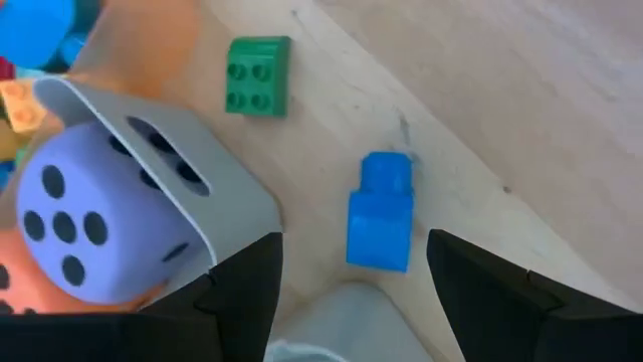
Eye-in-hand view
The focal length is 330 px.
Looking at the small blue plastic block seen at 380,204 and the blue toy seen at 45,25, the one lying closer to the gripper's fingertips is the small blue plastic block.
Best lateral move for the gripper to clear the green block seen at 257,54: right.
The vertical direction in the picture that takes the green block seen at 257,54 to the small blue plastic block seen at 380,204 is down.
